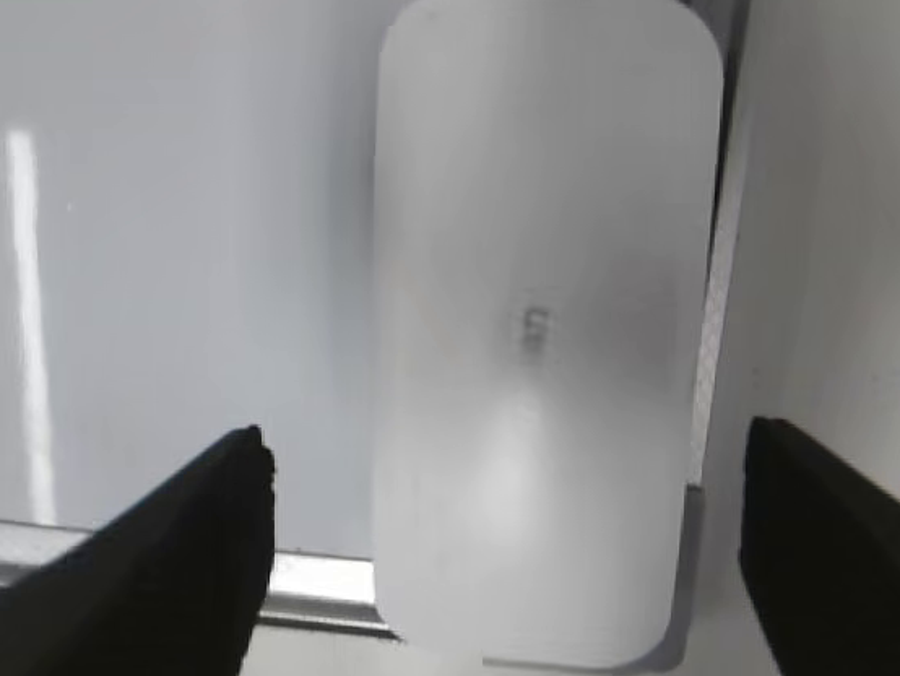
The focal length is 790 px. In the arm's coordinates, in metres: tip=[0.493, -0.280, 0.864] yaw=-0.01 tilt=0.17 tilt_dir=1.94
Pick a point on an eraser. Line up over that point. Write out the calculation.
Eraser: pixel (541, 322)
Where the gripper would land: (512, 387)
Error right in the image ≈ 0.006 m
Error up in the image ≈ 0.013 m
Image right, in the arm's axes = (cos(yaw), sin(yaw)) = (cos(-0.01), sin(-0.01)) = (1.000, -0.010)
Image up, in the arm's axes = (-sin(yaw), cos(yaw)) = (0.010, 1.000)
Move = error right · image right + error up · image up = 0.006 · (1.000, -0.010) + 0.013 · (0.010, 1.000) = (0.006, 0.013) m
Goal = tip + move = (0.493, -0.280) + (0.006, 0.013) = (0.499, -0.267) m
Length of the move = √(0.006² + 0.013²) = 0.014 m
Lined up before the move (within 0.02 m)? 0.014 < 0.02, so yes
